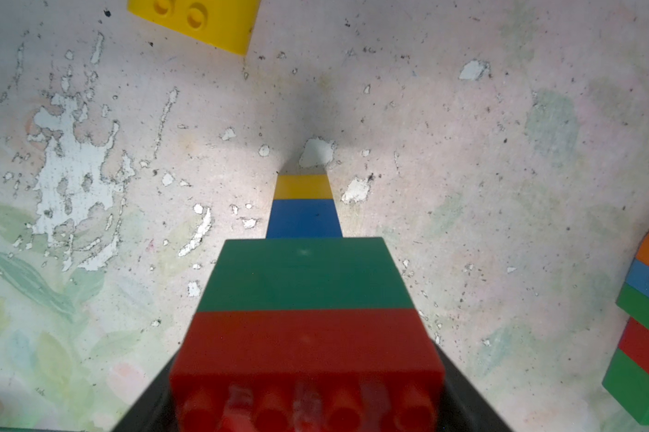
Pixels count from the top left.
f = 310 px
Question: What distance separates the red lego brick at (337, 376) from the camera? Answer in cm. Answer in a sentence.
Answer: The red lego brick at (337, 376) has a depth from the camera of 6.5 cm.

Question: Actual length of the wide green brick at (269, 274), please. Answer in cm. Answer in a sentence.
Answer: In the real world, the longest dimension of the wide green brick at (269, 274) is about 5.4 cm.

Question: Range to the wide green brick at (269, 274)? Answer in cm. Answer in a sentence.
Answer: The camera depth at the wide green brick at (269, 274) is 9.1 cm.

